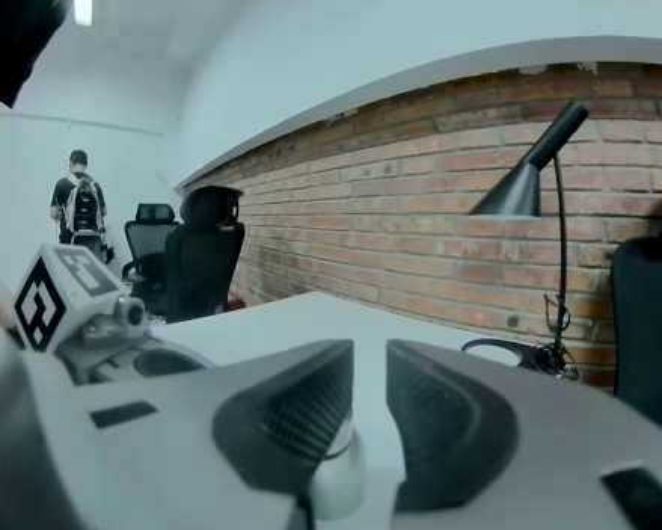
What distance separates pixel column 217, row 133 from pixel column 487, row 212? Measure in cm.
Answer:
166
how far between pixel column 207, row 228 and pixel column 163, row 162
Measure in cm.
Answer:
273
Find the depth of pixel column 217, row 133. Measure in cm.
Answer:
134
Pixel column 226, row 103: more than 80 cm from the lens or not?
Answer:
Yes.
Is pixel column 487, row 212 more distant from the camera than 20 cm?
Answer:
Yes.
